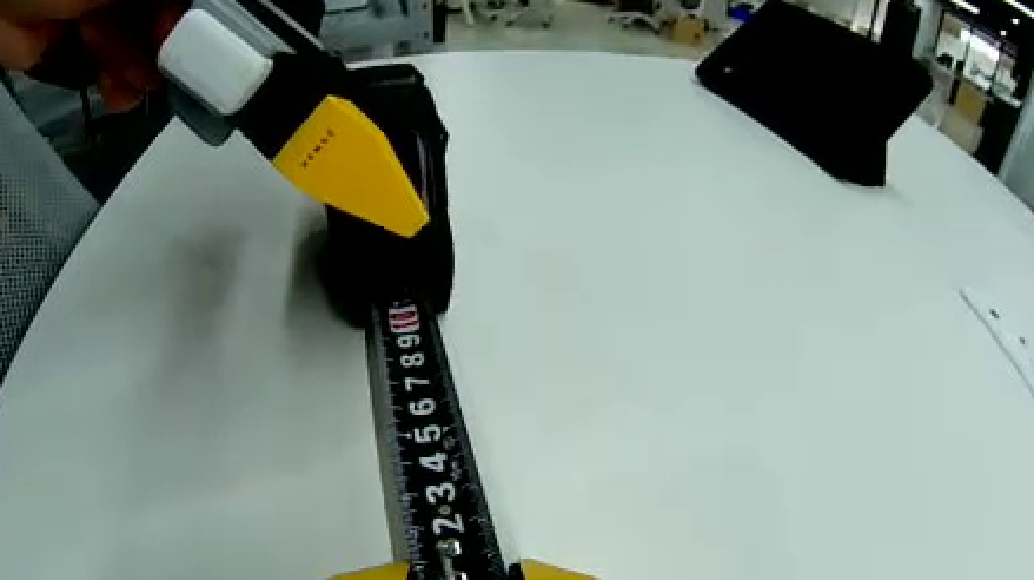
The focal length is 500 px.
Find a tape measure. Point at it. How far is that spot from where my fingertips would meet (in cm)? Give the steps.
Where the fingertips would meet: at (480, 544), depth ≈ 12.5 cm
Tape measure: at (455, 559), depth ≈ 11.1 cm
Ahead = object depth − fingertip depth = 11.1 − 12.5 = -1.4 cm
Right of the fingertips ≈ -0.6 cm
Down from the fingertips ≈ -0.3 cm
Straight-line distance = √(ahead² + right² + down²) = √((-1.4)² + (-0.6)² + (-0.3)²) = 1.6 cm
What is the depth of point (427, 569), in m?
0.108
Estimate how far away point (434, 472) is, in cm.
12.8
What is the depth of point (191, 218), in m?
0.264
